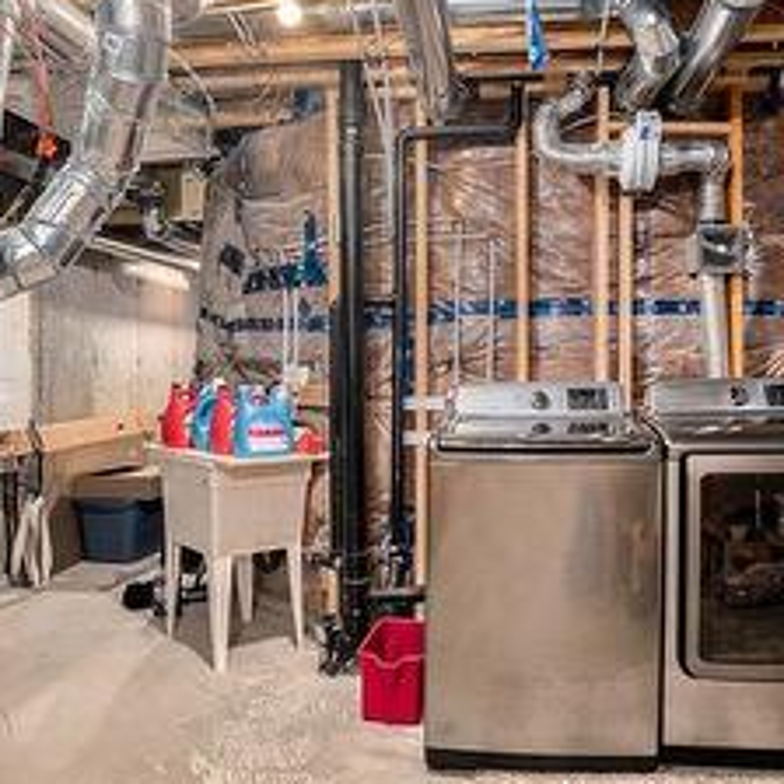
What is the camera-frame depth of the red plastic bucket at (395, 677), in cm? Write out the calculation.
Edges: (392, 615), (389, 725)
True span parallel to the image plane ≈ 36.7 cm
Span in pixels = √((392 − 389)² + (725 − 615)²) = 110 px
Focal length ≈ 810 px
Depth = focal length × true span / span in pixels = 810 × 36.7 / 110 = 270.2 cm
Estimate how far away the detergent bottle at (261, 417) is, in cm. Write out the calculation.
Edges: (264, 386), (264, 457)
True span parallel to the image plane ≈ 28.1 cm
Span in pixels = 457 − 386 = 71 px
Depth = focal length × true span / span in pixels = 810 × 28.1 / 71 = 320.6 cm
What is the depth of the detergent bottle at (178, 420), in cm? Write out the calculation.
Edges: (178, 383), (173, 448)
True span parallel to the image plane ≈ 28.3 cm
Span in pixels = √((178 − 173)² + (448 − 383)²) = 65 px
Depth = focal length × true span / span in pixels = 810 × 28.3 / 65 = 352.7 cm
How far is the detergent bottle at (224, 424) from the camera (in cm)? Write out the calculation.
Edges: (225, 382), (220, 455)
True span parallel to the image plane ≈ 29.0 cm
Span in pixels = √((225 − 220)² + (455 − 382)²) = 73 px
Depth = focal length × true span / span in pixels = 810 × 29.0 / 73 = 321.8 cm
